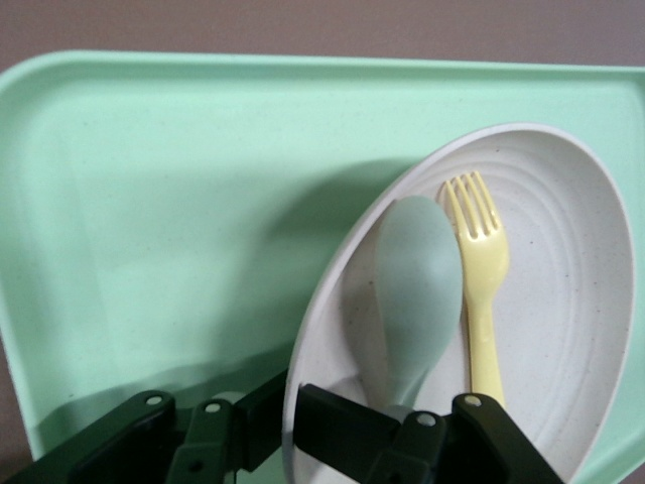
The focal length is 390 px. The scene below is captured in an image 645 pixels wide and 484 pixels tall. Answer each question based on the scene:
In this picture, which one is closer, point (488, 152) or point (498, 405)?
point (498, 405)

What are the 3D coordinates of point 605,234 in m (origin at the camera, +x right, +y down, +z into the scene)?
(0.132, -0.006, 0.183)

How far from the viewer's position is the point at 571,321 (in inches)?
7.83

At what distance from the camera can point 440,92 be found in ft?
0.611

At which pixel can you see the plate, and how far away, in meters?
[564,304], 0.197 meters

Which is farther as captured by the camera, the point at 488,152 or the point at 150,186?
the point at 488,152

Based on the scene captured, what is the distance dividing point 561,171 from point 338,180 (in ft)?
0.313

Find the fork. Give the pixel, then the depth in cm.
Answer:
(479, 272), 16.2 cm

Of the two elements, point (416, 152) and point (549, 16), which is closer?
point (416, 152)

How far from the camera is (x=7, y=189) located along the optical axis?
0.112m

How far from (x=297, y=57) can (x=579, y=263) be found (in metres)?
0.164

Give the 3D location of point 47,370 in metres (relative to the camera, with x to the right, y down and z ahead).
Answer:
(-0.085, 0.038, 0.118)

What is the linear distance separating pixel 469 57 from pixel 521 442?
0.179m

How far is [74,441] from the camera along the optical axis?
0.089 m

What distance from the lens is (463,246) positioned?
157mm

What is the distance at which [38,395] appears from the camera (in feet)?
0.373

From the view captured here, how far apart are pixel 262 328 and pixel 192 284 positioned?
31 mm

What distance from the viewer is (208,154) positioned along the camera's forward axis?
0.138 meters

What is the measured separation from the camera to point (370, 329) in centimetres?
15.1
